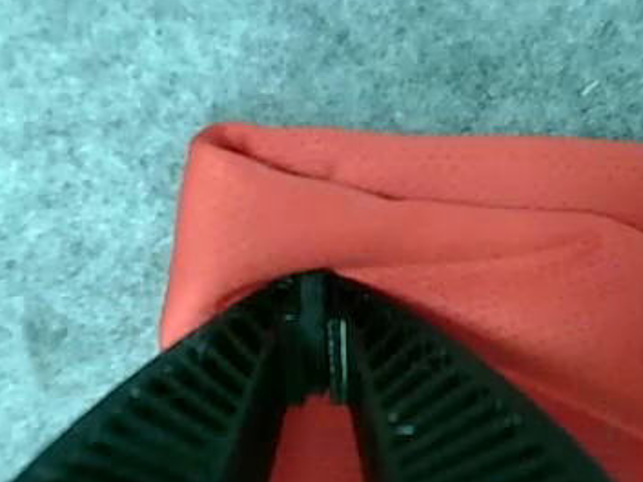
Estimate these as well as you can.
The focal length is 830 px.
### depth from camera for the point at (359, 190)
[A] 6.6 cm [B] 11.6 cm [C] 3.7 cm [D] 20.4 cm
[B]

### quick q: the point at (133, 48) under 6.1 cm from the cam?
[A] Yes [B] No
[B]

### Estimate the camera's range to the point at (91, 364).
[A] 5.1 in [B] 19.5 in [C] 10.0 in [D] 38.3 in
[A]

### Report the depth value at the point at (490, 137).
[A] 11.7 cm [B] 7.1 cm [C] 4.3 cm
[A]

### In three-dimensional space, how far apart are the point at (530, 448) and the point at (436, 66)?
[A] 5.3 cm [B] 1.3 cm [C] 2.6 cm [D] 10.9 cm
[A]

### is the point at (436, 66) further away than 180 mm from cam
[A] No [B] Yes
[A]

